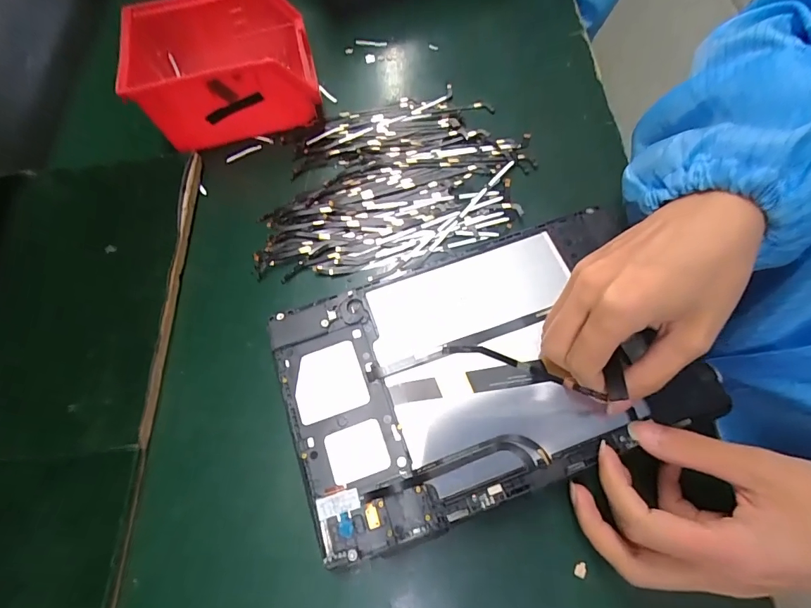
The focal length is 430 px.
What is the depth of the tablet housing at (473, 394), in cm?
26.3
